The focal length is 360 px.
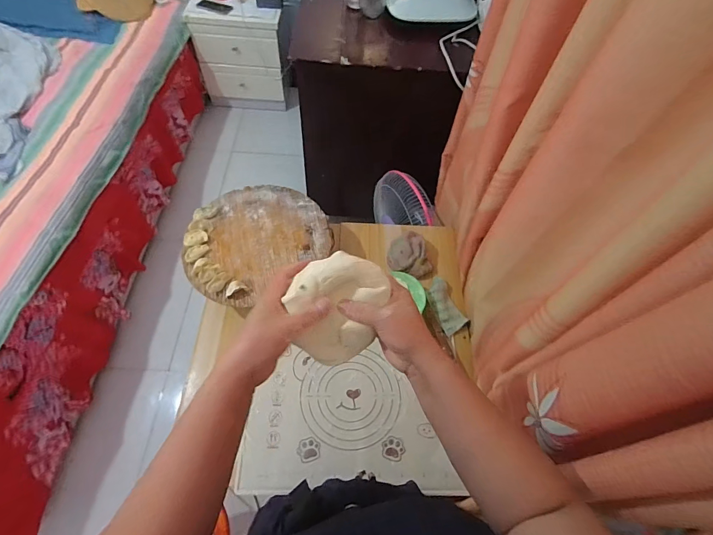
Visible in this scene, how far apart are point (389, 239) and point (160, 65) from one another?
1.369m

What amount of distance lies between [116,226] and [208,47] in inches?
44.63

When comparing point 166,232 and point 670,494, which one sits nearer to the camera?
point 670,494

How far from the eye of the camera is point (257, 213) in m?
0.951

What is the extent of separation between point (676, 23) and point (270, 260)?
0.779m

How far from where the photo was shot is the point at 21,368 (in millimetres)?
991

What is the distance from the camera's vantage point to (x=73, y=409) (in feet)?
3.826

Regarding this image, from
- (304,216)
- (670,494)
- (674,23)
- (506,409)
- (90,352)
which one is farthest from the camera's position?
(90,352)

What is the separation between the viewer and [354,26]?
122.1cm

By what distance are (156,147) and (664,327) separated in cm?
181.4

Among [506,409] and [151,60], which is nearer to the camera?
[506,409]

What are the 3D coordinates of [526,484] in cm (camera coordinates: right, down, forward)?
(16.4, 21.0, 34.4)

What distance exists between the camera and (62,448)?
3.707 feet

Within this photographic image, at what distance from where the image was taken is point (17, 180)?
3.770 ft

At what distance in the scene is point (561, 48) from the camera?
50.8 centimetres

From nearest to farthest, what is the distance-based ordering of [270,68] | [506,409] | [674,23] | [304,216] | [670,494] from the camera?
[670,494] → [674,23] → [506,409] → [304,216] → [270,68]

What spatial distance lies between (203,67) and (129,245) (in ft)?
3.728

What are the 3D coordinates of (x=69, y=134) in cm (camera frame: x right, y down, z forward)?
(-102.5, -47.1, 127.7)

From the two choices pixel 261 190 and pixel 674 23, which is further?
pixel 261 190

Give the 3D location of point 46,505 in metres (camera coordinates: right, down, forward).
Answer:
(-0.929, 0.715, 1.058)

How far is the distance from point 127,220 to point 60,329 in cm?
47.0

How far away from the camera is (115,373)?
1319 millimetres

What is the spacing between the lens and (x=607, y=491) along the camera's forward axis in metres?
0.372
